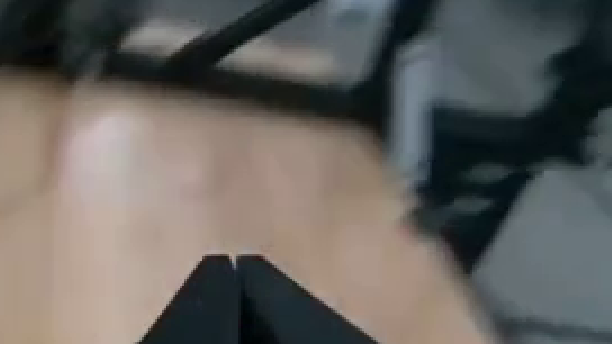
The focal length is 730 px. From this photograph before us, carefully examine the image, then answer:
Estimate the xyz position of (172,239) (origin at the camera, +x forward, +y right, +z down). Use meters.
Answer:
(0.535, -0.101, 0.050)

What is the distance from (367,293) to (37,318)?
0.25m

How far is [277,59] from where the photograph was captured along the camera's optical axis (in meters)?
0.86

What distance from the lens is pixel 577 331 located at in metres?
2.29

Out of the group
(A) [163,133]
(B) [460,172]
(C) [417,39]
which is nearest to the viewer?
(A) [163,133]

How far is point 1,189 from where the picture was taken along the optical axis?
513mm

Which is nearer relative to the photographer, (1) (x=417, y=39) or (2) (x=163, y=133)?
(2) (x=163, y=133)

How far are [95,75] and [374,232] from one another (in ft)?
1.04

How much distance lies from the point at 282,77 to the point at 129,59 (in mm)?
177

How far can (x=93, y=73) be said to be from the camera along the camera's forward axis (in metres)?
0.71

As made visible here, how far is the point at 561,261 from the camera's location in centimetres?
262.5

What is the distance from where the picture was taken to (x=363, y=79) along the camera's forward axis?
83.1 cm

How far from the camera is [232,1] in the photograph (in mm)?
3643

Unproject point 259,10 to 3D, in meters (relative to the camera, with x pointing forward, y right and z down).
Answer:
(0.735, -0.049, -0.163)

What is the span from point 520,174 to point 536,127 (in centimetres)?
5.9

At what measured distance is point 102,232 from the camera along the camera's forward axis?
51.1cm

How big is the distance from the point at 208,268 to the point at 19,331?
13.90 inches

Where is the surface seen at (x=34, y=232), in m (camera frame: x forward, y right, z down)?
(0.485, -0.189, 0.043)

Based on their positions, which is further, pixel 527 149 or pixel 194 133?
pixel 527 149

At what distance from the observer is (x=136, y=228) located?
53.1 cm

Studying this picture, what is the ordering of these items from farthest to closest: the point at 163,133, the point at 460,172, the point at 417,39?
the point at 460,172 > the point at 417,39 > the point at 163,133

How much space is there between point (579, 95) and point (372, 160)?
0.899 ft
